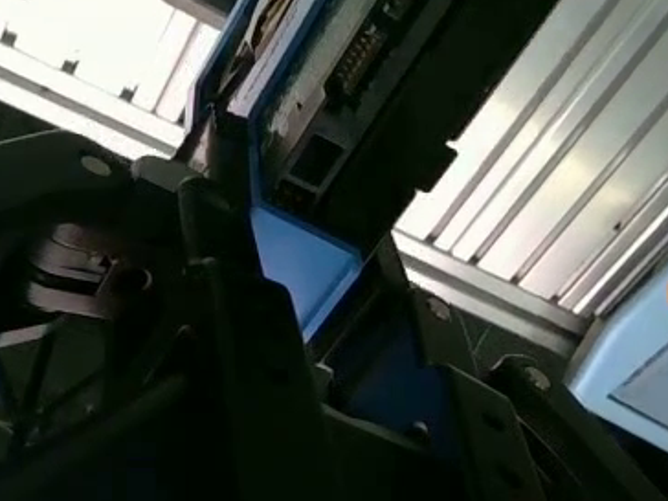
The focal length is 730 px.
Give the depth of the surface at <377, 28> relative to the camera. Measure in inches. 4.8
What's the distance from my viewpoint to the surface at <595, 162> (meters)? 0.527
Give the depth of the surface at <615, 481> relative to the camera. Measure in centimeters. 11.1
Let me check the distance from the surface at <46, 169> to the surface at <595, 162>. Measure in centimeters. 48.3
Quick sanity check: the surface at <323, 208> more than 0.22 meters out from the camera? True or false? False.
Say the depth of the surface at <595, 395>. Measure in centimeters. 58.8
